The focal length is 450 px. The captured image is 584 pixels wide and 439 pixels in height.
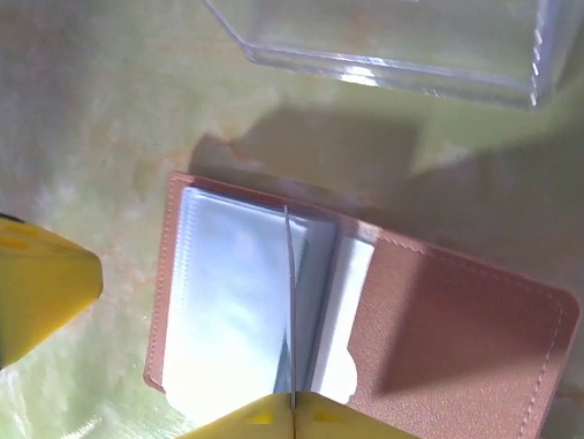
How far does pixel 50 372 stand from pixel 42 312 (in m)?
0.171

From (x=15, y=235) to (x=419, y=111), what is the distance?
0.446 ft

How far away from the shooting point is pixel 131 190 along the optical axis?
21.8cm

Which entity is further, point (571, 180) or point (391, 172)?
point (391, 172)

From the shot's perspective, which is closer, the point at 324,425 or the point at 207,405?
the point at 324,425

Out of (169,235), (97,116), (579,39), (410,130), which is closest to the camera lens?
(579,39)

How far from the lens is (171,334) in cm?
19.3

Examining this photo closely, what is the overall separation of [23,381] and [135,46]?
0.761 ft

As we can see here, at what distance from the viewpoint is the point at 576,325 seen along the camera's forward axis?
124mm

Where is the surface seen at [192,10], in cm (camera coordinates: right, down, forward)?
(-4.2, -8.7, 19.0)

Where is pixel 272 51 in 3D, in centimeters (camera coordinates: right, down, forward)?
(-0.7, -6.3, 17.0)

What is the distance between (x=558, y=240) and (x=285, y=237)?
8.2 cm

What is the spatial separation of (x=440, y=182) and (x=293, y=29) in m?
0.077

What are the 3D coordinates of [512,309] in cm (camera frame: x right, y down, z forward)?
(6.5, 2.7, 13.2)

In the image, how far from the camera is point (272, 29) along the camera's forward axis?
16.9cm

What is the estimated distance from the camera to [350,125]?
0.512ft

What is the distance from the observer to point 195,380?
18.3 cm

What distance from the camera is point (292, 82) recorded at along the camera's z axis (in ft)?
0.549

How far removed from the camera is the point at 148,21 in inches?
8.06

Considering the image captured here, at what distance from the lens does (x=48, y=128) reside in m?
0.252

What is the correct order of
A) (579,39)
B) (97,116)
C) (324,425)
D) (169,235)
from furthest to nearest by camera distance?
(97,116) > (169,235) > (579,39) > (324,425)

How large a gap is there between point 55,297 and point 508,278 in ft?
0.452

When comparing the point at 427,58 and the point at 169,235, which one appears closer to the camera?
the point at 427,58
